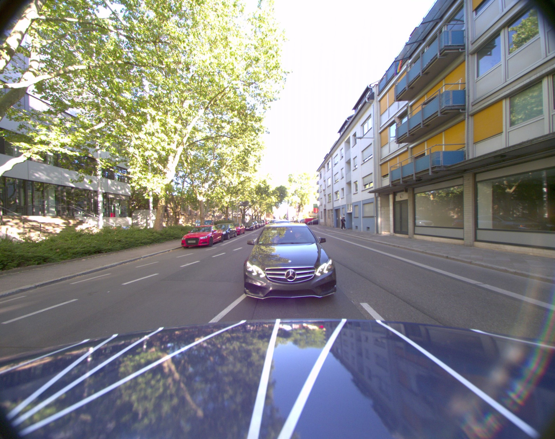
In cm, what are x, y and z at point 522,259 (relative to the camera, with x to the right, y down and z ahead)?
(861, 134, 688)

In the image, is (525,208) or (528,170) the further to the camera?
(525,208)

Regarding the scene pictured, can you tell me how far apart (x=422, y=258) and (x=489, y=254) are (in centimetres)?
236

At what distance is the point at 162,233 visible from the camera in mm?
14792

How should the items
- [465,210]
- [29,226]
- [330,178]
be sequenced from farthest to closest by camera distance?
[330,178], [29,226], [465,210]

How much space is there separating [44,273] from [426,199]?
19.1 metres

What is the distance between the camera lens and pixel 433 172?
9.29 metres

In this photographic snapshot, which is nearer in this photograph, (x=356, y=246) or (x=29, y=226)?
(x=356, y=246)

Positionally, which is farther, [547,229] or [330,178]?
[330,178]

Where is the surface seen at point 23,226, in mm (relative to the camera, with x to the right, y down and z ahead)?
(-16263, 271, 12415)

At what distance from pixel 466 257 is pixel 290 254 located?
312 inches

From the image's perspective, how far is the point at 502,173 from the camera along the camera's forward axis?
302 inches

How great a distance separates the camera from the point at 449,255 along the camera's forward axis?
8109 millimetres

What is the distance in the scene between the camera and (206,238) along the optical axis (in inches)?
477

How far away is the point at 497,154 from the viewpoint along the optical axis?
6.91 metres

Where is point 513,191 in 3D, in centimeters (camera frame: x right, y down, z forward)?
(1532, -197, 1268)

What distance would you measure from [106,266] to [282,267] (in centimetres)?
841

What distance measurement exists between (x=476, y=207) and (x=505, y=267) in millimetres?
3830

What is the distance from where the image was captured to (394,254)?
912 centimetres

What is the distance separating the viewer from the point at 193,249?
12891mm

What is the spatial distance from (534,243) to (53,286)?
15.5 metres

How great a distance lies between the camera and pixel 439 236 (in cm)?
1081

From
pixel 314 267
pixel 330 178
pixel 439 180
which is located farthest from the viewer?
pixel 330 178
